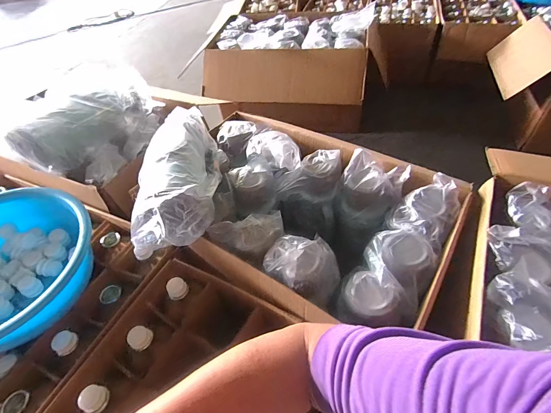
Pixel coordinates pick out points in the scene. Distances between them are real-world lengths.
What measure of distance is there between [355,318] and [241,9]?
1986 mm

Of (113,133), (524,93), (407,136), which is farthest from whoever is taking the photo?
(407,136)

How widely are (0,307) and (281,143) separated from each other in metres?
0.733

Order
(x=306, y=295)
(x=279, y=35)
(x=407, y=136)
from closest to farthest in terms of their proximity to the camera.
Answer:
(x=306, y=295), (x=279, y=35), (x=407, y=136)

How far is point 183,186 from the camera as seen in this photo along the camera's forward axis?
621mm

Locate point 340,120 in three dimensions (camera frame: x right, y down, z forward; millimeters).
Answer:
(299, -397, 1444)

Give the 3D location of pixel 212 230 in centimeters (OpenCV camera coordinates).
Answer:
(-13.9, 5.2, 69.4)

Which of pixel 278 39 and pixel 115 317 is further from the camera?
pixel 278 39

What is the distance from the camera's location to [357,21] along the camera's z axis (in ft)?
4.529

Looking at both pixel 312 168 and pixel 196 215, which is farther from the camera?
pixel 312 168

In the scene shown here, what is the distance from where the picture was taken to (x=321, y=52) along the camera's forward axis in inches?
49.59

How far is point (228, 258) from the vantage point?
68.6cm

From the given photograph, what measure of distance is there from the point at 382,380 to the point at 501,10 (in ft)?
6.652

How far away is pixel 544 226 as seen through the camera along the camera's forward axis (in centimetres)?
62.7

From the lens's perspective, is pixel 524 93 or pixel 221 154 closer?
pixel 221 154

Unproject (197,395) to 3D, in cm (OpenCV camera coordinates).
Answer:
(-5.8, 13.9, 23.0)

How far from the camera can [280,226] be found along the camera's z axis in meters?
0.712

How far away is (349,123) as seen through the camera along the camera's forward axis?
1458mm

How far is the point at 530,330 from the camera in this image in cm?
48.7

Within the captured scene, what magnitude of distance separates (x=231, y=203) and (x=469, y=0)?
1808 mm

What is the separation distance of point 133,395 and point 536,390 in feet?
2.107

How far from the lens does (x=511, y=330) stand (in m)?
0.514

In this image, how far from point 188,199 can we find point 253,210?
0.805ft
